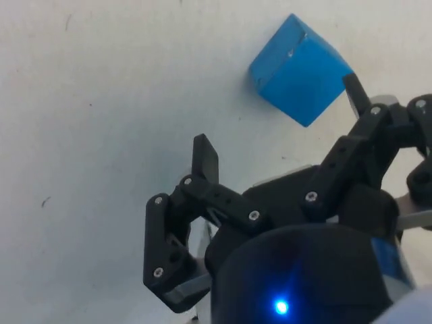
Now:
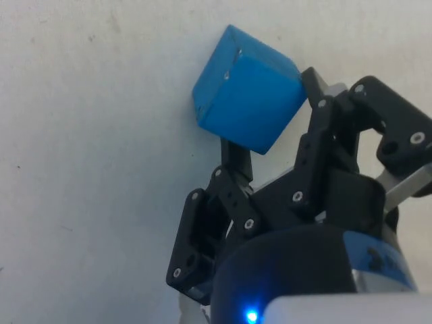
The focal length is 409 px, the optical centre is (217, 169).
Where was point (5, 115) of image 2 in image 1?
[92, 56]
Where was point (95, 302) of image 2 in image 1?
[122, 242]
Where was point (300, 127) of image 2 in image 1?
[336, 109]
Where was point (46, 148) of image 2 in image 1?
[118, 92]
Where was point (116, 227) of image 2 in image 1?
[158, 174]
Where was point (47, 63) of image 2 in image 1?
[139, 16]
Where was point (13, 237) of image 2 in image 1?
[68, 169]
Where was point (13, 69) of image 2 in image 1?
[110, 16]
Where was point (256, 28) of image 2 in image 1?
[319, 15]
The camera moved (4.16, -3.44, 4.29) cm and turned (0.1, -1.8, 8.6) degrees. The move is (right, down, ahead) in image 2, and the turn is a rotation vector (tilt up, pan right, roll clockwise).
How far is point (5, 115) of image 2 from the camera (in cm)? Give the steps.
Same point in image 1: (92, 56)
Lens distortion: small
With the camera's turn undone = (92, 56) rotated by (-0.1, 1.8, -8.6) degrees = (91, 77)
Disparity in x = 91 - 5 = 86 px
Pixels from centre = 91 - 217 = -126 px
Depth = (focal length * move right - pixels from centre * move ahead) / disparity = (409 * 4.16 - (-126) * 4.29) / 86 = (1701.44 - (-540.54)) / 86 = 2241.98 / 86 = 26.1 cm
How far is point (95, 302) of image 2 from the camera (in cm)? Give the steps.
Same point in image 1: (122, 242)
Lens distortion: small
With the camera's turn undone = (122, 242) rotated by (-0.1, 1.8, -8.6) degrees = (147, 255)
Disparity in x = 147 - 95 = 52 px
Pixels from centre = 147 - 217 = -70 px
Depth = (focal length * move right - pixels from centre * move ahead) / disparity = (409 * 4.16 - (-70) * 4.29) / 52 = (1701.44 - (-300.3)) / 52 = 2001.74 / 52 = 38.5 cm
